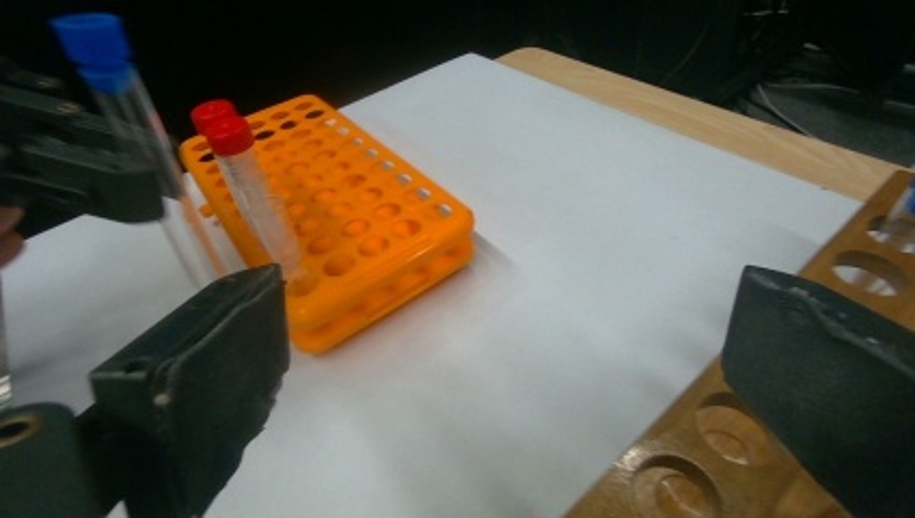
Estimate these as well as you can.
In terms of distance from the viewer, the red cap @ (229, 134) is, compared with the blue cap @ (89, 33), farther.
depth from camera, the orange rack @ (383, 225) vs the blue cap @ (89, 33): farther
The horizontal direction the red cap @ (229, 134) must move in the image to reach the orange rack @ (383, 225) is right.
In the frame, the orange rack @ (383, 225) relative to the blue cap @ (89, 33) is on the right.
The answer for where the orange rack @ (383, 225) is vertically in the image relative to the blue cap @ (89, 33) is down.
